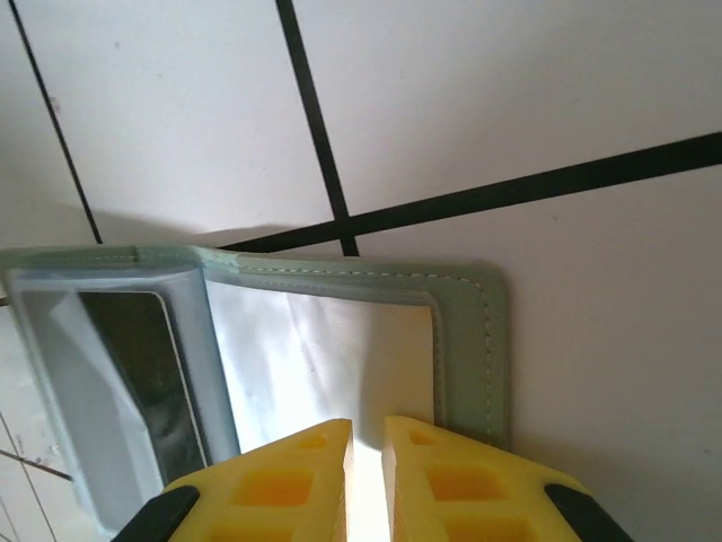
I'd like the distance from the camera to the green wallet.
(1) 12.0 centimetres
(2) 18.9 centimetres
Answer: 1
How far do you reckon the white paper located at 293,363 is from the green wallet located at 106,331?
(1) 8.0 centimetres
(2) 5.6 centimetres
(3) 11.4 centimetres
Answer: 2
